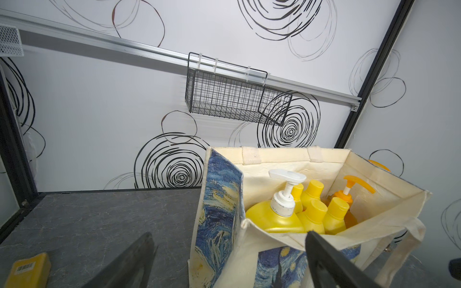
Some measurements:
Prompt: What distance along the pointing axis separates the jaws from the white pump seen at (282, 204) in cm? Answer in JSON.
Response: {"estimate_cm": 12.1}

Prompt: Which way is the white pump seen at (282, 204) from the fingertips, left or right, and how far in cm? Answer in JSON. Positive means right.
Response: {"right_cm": 8.3}

